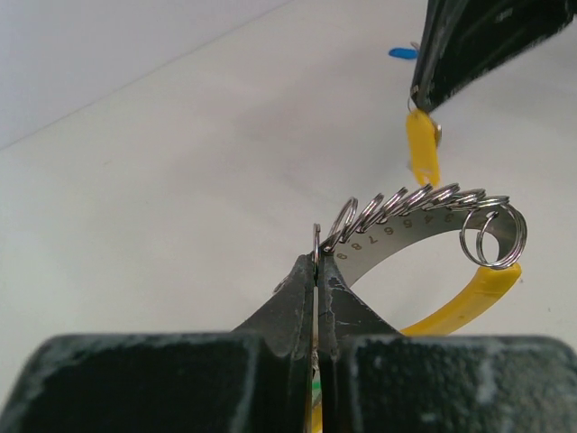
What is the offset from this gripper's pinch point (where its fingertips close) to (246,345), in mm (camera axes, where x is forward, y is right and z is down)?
(-115, -15, -8)

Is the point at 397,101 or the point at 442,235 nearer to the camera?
the point at 442,235

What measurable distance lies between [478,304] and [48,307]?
35.4cm

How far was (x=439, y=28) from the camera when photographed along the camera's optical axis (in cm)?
18.5

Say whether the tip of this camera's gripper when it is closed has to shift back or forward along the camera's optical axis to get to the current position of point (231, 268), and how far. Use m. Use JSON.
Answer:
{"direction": "forward", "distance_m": 0.196}

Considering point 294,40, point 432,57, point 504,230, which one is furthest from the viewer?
point 294,40

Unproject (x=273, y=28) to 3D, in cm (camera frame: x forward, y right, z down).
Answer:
(70.2, -2.5, -33.6)

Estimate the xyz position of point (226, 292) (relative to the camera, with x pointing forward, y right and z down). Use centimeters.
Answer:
(32.8, -5.0, 6.3)

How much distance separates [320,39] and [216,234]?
419 mm

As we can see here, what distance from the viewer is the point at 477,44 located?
187mm

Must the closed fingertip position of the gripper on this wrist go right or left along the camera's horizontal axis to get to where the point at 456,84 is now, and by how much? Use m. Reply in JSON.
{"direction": "right", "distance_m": 0.078}

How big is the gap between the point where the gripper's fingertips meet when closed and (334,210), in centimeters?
22.1

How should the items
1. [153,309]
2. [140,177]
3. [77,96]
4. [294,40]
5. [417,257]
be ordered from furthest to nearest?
[294,40], [77,96], [140,177], [153,309], [417,257]

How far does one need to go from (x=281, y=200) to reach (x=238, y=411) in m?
0.361

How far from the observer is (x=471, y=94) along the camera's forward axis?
0.451 metres

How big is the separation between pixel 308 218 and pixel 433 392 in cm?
33.6

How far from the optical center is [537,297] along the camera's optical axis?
26.6 centimetres

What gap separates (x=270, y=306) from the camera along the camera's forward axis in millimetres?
95

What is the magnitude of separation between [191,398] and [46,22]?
0.661 metres

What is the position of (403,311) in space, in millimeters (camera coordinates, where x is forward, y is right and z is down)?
(281, 85, 70)

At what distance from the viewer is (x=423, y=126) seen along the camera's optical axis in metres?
0.213

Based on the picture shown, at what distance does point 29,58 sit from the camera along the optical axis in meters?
0.552

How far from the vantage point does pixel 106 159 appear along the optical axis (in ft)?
1.665

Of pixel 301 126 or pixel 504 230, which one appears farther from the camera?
pixel 301 126

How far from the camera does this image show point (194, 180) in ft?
1.450

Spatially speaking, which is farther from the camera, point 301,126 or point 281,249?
point 301,126

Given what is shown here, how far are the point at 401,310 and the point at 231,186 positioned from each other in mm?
226
